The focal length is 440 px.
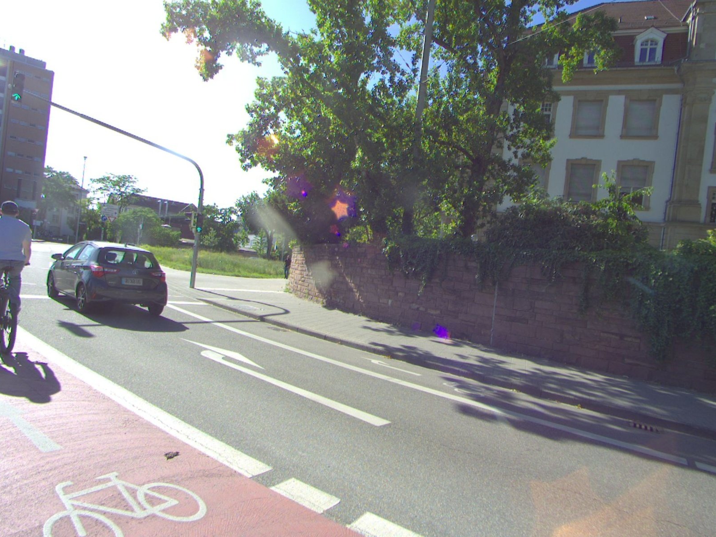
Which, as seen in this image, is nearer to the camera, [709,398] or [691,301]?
[709,398]

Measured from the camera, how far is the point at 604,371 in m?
9.27

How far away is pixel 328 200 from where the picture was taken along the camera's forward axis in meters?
19.7

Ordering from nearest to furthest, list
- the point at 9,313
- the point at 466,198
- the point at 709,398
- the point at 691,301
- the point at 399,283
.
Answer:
the point at 9,313 → the point at 709,398 → the point at 691,301 → the point at 399,283 → the point at 466,198

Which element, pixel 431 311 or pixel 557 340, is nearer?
pixel 557 340

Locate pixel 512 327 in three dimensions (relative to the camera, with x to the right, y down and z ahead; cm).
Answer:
(380, 139, 1074)

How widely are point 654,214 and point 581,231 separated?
21.2 m

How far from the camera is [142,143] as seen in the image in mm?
17038

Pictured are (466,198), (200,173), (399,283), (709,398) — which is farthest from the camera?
(200,173)

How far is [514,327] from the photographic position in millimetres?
10680

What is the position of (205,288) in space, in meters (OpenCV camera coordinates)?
(-6.82, 0.88, 19.94)

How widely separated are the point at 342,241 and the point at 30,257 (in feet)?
46.2

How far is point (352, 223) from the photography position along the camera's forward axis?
19320mm

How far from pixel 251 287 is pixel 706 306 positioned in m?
19.3

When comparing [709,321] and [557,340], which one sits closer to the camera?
[709,321]

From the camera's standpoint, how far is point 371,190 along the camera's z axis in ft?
50.6

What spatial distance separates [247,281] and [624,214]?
21299mm

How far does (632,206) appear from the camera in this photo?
36.7 ft

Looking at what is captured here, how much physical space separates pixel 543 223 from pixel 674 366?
4.11 metres

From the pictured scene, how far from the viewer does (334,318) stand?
13711 millimetres

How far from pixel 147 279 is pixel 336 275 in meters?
8.05

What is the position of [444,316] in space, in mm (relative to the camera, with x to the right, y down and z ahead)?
(2411, 1279, 12216)

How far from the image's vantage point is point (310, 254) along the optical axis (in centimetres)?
1966
